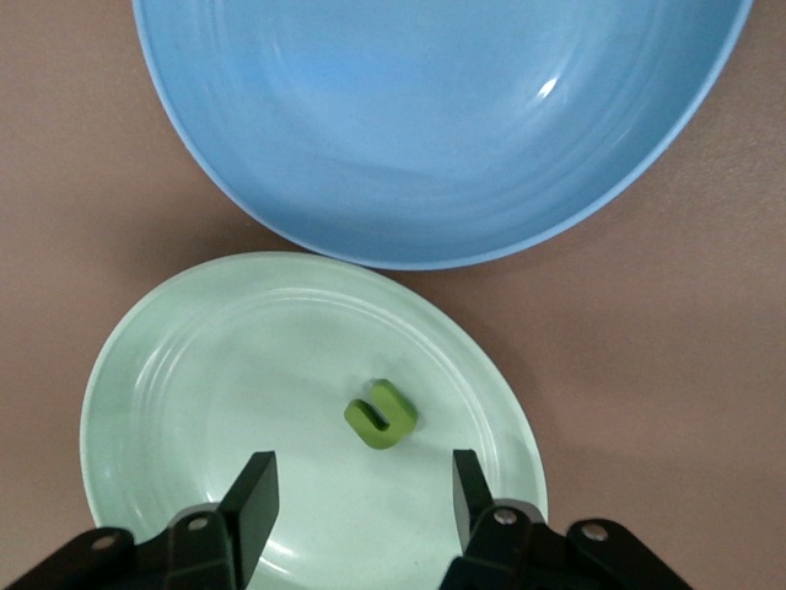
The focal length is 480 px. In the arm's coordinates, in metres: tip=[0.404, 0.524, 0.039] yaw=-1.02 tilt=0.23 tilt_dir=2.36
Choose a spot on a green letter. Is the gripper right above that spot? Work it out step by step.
Green letter: pixel (394, 420)
Spot straight below the gripper: (387, 427)
Offset right in the image: about 0.004 m
Offset up in the image: about 0.003 m
Image right, in the arm's axes = (cos(yaw), sin(yaw)) = (cos(-1.02), sin(-1.02)) = (0.523, -0.852)
Image up, in the arm's axes = (-sin(yaw), cos(yaw)) = (0.852, 0.523)
Move = offset right * image right + offset up * image up = 0.004 * (0.523, -0.852) + 0.003 * (0.852, 0.523) = (0.005, -0.002) m
New position = tip + move = (0.404, 0.524) + (0.005, -0.002) = (0.409, 0.522) m
Length of the move = sqrt(0.005^2 + (-0.002)^2) = 0.005 m
Lined up (within 0.02 m)? 0.005 < 0.02, so yes
